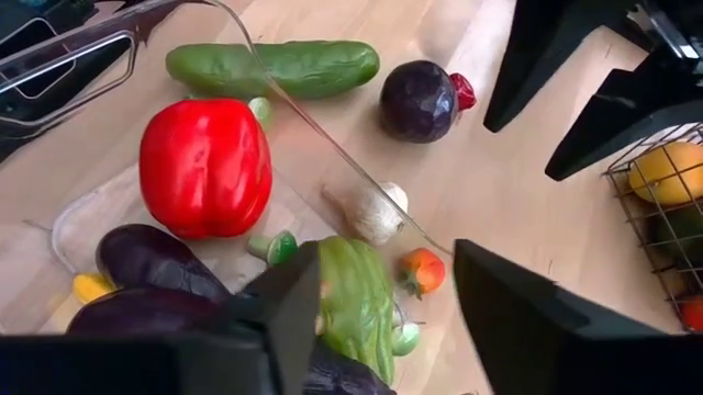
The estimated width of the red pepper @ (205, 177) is 73 mm.
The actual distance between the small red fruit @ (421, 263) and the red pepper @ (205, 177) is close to 152 mm.
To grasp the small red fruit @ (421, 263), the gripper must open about 32 mm.
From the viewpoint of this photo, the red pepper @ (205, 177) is 198 mm away.
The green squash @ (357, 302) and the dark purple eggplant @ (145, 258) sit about 121 mm from each other.
